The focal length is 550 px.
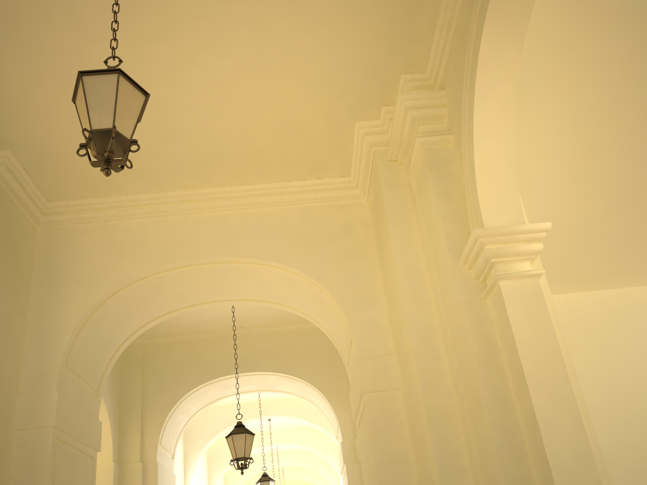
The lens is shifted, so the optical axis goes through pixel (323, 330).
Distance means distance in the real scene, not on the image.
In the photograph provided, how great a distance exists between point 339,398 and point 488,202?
6826 mm

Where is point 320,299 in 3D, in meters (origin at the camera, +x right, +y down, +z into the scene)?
(-0.04, -0.42, 7.51)

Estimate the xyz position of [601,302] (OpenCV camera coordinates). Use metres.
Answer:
(6.09, -0.61, 12.14)

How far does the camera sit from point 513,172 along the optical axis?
498 cm

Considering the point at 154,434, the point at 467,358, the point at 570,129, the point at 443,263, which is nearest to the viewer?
the point at 467,358

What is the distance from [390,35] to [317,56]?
768mm

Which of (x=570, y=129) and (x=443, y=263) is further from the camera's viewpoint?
(x=570, y=129)

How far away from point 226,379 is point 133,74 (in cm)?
687

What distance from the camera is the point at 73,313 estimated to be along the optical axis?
273 inches

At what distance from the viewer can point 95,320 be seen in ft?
23.6

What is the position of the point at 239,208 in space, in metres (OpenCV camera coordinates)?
(-1.15, -1.67, 7.53)

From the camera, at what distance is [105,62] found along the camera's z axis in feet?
12.3

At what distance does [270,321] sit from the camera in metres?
11.5

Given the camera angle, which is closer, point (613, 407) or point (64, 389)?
point (64, 389)

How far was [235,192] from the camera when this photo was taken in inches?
295

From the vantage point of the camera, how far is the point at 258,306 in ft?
35.6

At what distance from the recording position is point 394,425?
21.0 ft

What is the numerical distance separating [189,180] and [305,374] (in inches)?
205

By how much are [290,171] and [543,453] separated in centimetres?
486

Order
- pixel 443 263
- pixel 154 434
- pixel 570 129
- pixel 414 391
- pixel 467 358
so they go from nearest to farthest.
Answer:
1. pixel 467 358
2. pixel 443 263
3. pixel 414 391
4. pixel 570 129
5. pixel 154 434

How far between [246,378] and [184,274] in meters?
4.54

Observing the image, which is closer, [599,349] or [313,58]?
[313,58]

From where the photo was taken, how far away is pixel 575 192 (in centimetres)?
871
